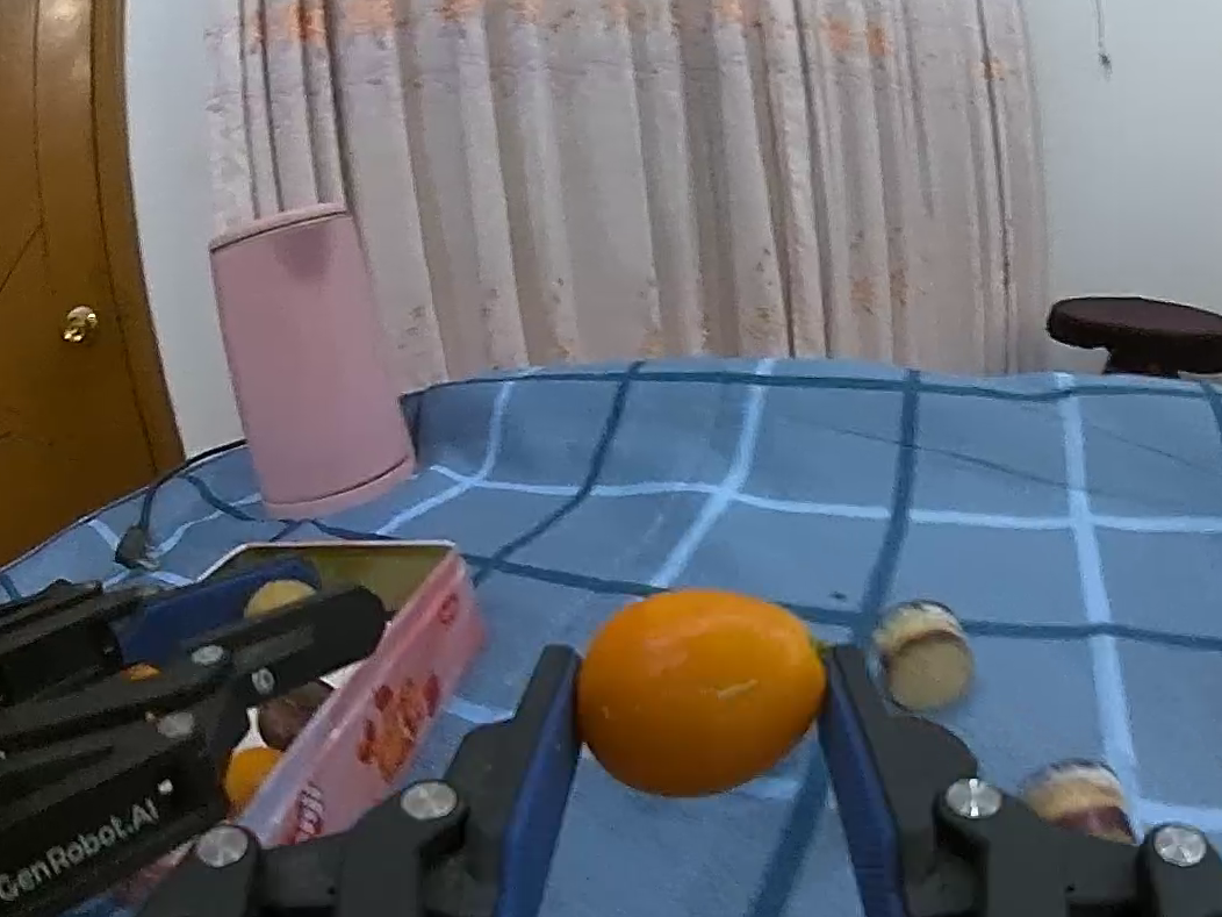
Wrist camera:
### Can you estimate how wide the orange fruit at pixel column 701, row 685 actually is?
1.5 inches

